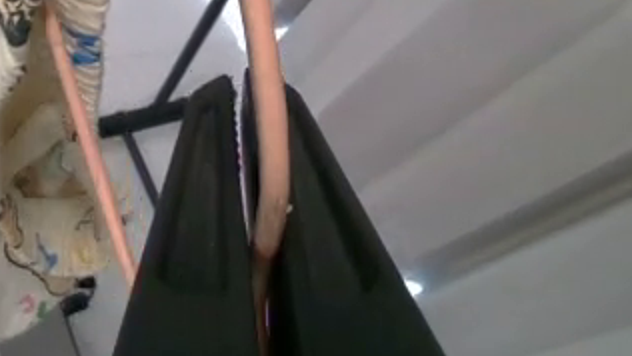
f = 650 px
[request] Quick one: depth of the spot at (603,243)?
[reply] 1.014 m
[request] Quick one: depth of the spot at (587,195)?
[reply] 1.025 m
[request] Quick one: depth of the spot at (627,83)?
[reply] 0.936 m
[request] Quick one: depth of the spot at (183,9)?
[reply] 1.394 m
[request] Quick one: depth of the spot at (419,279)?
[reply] 1.305 m
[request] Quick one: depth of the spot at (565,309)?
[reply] 1.081 m
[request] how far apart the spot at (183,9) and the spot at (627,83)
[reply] 0.873 m
